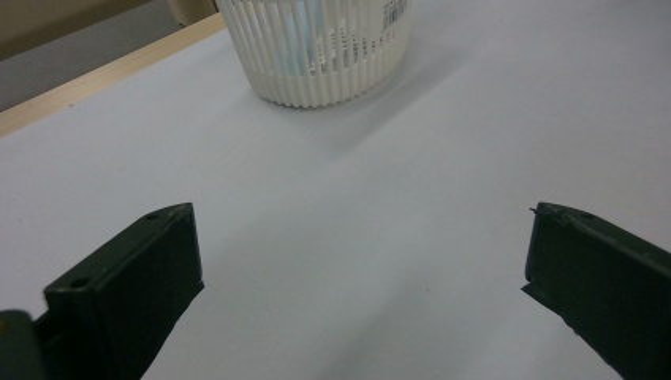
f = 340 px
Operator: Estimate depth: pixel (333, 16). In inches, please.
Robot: 8.2 inches.
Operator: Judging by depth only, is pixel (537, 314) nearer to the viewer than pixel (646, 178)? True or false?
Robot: True.
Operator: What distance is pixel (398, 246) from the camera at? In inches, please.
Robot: 7.4 inches.
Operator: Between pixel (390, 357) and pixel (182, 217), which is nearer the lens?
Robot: Pixel (182, 217).
